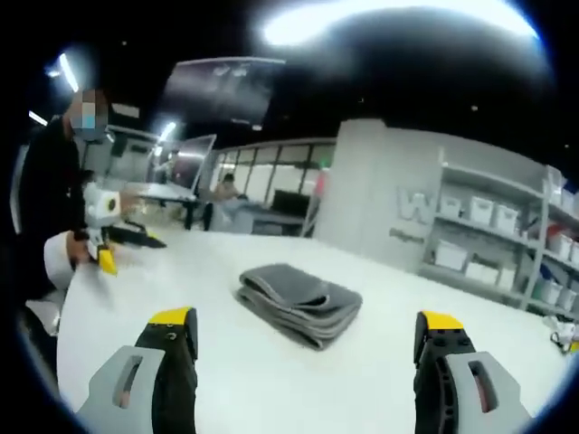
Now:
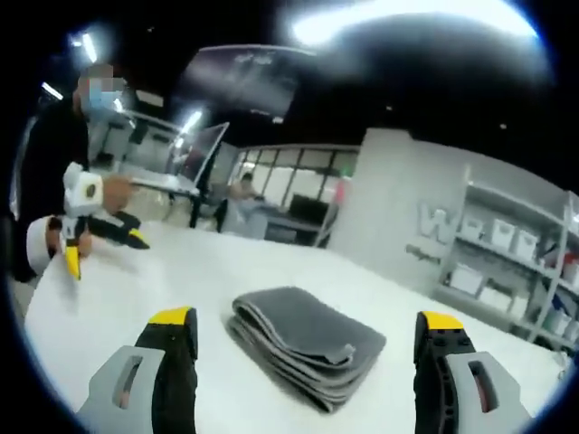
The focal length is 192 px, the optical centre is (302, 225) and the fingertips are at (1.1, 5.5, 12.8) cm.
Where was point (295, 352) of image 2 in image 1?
[291, 303]
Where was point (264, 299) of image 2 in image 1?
[264, 272]
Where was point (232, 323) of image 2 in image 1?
[241, 292]
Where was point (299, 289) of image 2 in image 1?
[291, 266]
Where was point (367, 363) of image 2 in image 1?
[350, 311]
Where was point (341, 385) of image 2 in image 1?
[328, 325]
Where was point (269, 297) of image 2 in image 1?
[268, 270]
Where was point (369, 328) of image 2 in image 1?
[351, 290]
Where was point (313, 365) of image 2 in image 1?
[305, 310]
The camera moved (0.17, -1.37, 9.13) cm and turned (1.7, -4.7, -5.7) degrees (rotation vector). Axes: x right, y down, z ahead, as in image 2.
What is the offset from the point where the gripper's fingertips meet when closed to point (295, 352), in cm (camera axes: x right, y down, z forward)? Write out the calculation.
Same point in image 1: (291, 303)
Lens distortion: too large to triangulate
Depth: about 17.6 cm
Right of the camera: about -0.8 cm
Down from the camera: about 13.9 cm
Offset = (right, down, depth) - fingertips = (-0.8, 13.9, 17.6) - (1.1, 5.5, 12.8) = (-1.9, 8.4, 4.8) cm
Between the fingers? no
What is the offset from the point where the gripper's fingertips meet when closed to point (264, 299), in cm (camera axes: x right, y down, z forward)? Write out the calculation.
Same point in image 1: (264, 272)
Lens distortion: too large to triangulate
Depth: about 24.6 cm
Right of the camera: about -5.2 cm
Down from the camera: about 10.3 cm
Offset = (right, down, depth) - fingertips = (-5.2, 10.3, 24.6) - (1.1, 5.5, 12.8) = (-6.3, 4.8, 11.8) cm
Between the fingers? no
